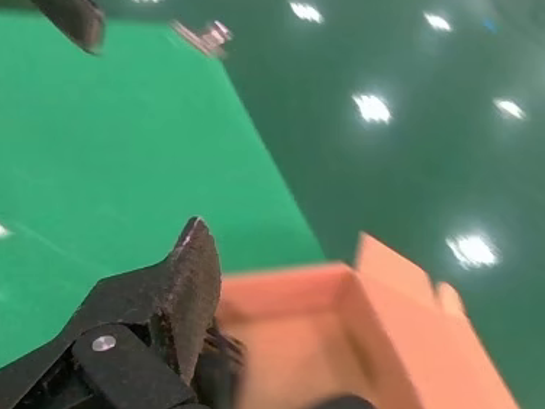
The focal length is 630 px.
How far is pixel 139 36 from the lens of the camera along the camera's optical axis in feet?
3.056

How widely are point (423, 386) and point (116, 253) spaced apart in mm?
310

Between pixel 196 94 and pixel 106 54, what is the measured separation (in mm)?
127

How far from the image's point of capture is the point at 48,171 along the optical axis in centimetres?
68.5

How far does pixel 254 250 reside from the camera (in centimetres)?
67.1

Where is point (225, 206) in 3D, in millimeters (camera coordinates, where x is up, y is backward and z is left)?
(-2, -712, 48)

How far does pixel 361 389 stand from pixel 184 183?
0.310 metres

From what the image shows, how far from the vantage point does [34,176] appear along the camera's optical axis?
2.215 ft

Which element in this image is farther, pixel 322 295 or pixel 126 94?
pixel 126 94

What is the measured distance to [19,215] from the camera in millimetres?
635

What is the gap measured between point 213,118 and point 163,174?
0.450 ft

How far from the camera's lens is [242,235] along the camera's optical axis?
684 mm

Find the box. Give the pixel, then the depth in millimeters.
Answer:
[442,377], 576 millimeters

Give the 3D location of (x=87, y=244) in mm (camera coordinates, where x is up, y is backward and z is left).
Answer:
(-37, -627, 168)

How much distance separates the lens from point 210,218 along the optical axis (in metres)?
0.689

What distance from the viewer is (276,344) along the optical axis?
557 mm
